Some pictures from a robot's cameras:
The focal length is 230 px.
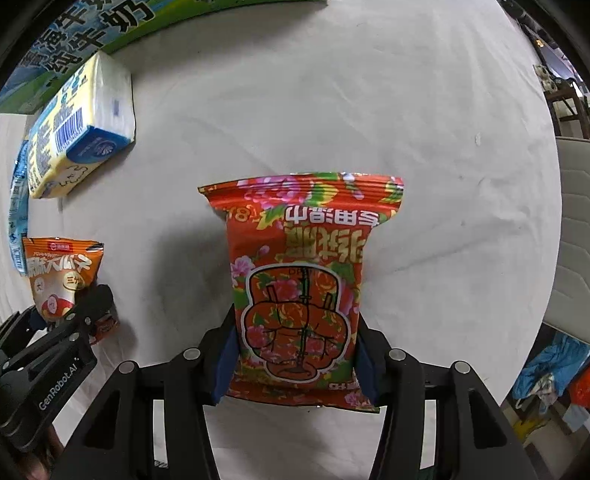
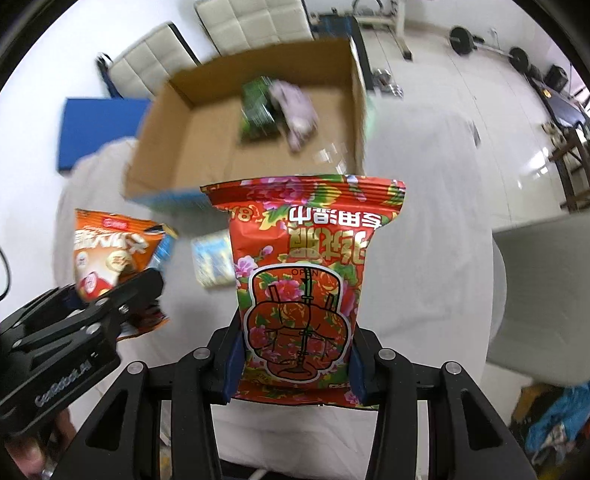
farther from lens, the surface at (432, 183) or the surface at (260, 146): The surface at (260, 146).
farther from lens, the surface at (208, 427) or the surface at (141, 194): The surface at (141, 194).
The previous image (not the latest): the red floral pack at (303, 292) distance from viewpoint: 8.5 centimetres.
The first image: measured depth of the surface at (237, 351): 8.9 centimetres.
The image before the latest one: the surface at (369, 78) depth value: 9.4 centimetres.
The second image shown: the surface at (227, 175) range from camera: 34.6 centimetres.
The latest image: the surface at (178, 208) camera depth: 34.7 centimetres.
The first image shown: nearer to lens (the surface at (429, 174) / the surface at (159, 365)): The surface at (159, 365).
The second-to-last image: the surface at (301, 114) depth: 9.9 centimetres.
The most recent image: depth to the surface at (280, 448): 26.2 centimetres.
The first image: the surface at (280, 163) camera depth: 10.3 centimetres.
